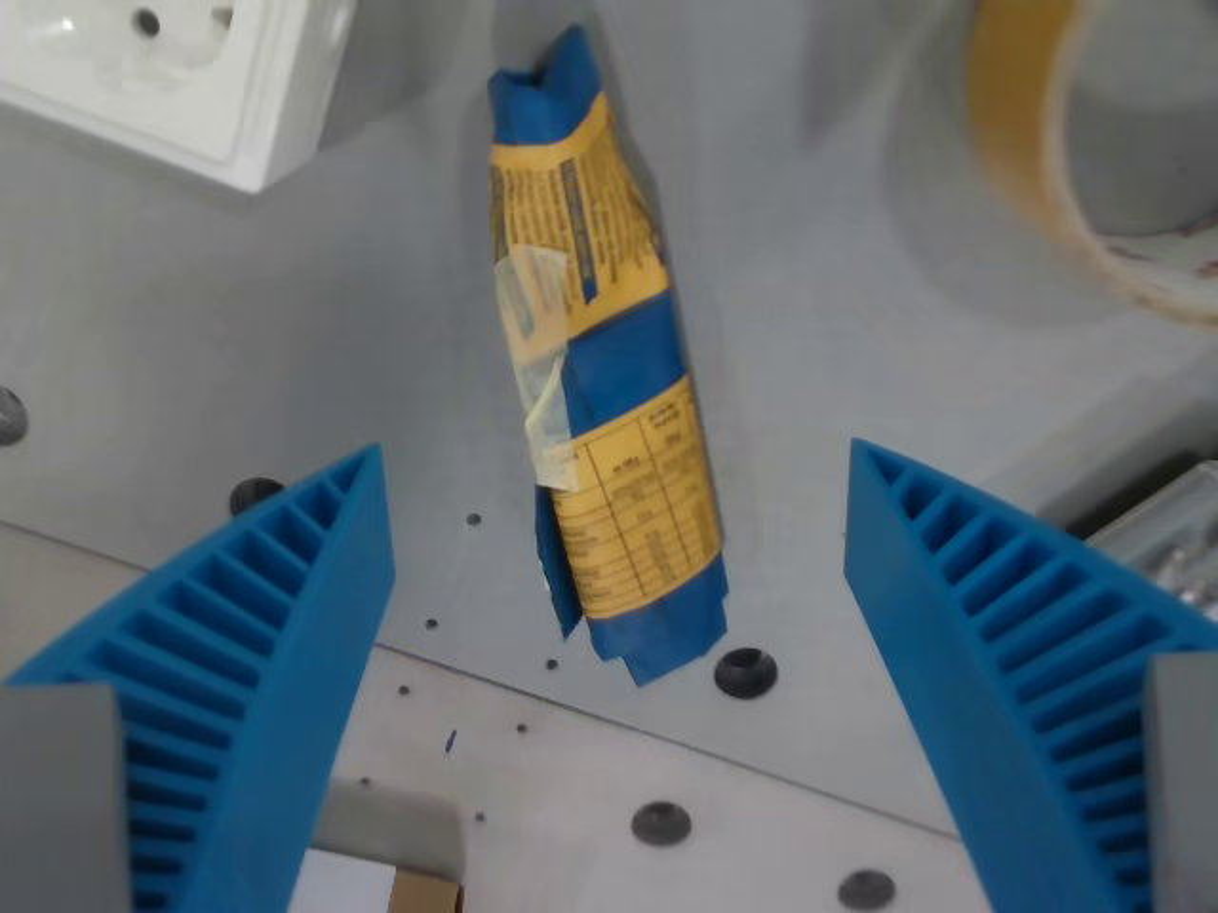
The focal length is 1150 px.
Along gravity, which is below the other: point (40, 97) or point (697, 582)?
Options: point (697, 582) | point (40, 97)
point (697, 582)

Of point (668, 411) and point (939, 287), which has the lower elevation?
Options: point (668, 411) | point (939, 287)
point (939, 287)

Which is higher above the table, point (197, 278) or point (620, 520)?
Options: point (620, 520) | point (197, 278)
point (620, 520)

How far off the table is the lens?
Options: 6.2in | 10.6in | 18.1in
10.6in

